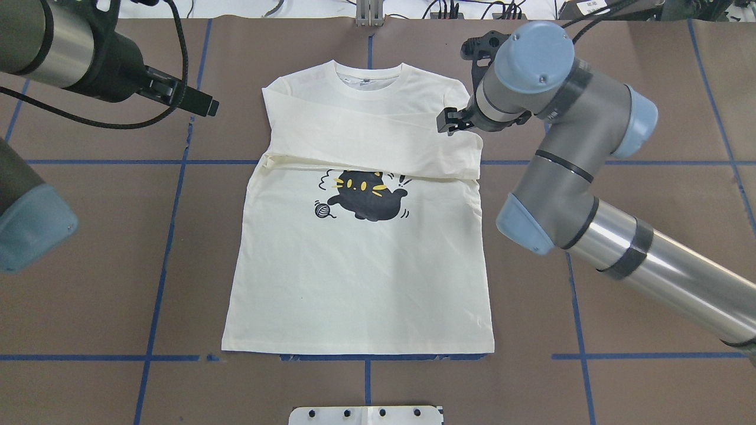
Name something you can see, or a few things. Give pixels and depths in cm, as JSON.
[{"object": "aluminium frame post", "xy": [369, 13], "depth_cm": 99.1}]
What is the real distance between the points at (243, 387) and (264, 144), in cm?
49.2
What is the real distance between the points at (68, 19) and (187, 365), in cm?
59.1
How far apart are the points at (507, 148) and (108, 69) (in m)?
0.748
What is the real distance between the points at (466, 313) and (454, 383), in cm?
12.7
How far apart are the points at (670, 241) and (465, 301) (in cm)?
38.6
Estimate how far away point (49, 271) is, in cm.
80.3
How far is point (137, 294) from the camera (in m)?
0.792
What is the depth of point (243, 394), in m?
0.733
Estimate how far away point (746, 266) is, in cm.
82.6
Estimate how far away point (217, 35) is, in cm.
101.7
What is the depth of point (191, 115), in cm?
93.5
